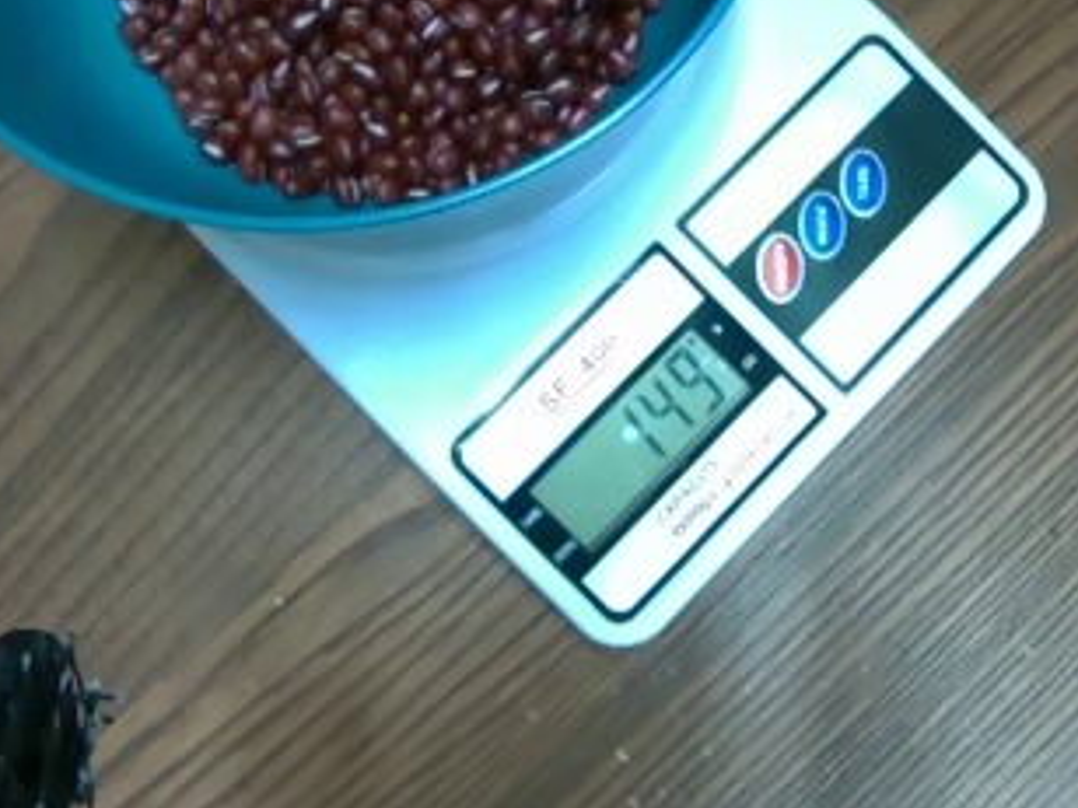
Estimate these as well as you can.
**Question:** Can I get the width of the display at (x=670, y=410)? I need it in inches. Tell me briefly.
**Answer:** To fit around the display at (x=670, y=410), the fingers should spread 0.8 inches.

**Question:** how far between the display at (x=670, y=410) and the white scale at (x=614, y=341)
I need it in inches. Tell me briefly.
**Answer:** Between the display at (x=670, y=410) and the white scale at (x=614, y=341), the distance is 0.8 inches.

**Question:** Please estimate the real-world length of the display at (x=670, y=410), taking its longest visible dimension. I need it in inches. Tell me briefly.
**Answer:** The estimate for the length of the display at (x=670, y=410) is 2.0 inches.

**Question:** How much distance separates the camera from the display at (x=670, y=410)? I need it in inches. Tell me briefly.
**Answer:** Relative to the camera, the display at (x=670, y=410) sits at a depth of 10.2 inches.

